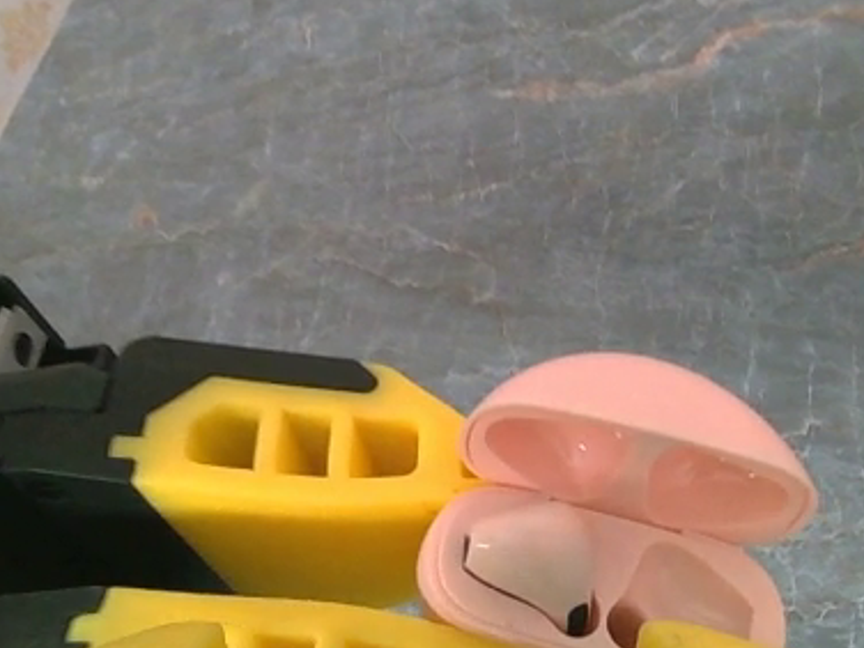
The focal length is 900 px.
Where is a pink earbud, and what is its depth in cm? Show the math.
Location: (527, 554)
Opposite edges: (482, 519), (592, 586)
Size in the image = √((592 - 482)² + (586 - 519)²) = 129 px
Physical size ≈ 1.7 cm
Distance = focal length × physical size / size in the image = 900 × 1.7 / 129 = 11.9 cm
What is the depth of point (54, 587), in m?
0.138
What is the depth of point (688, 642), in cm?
8.3
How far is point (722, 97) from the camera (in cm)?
37.4
